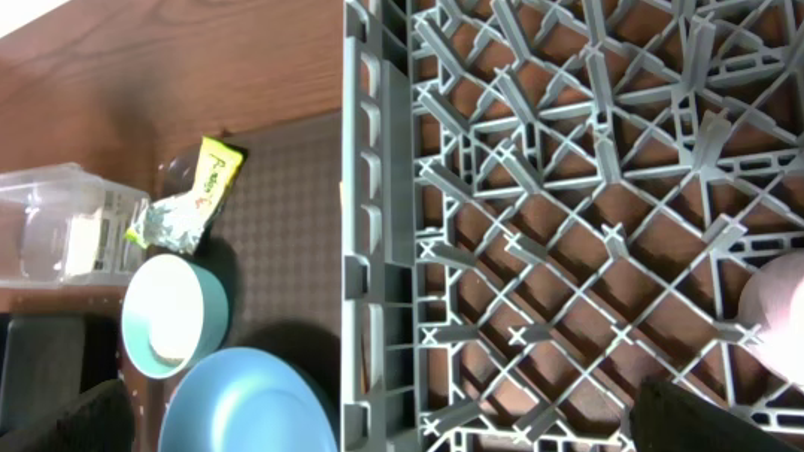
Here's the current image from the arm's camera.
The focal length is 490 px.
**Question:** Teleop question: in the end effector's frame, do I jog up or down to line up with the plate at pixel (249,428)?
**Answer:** Down.

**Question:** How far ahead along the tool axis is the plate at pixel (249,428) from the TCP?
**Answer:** 26.8 centimetres.

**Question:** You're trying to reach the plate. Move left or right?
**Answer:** Left.

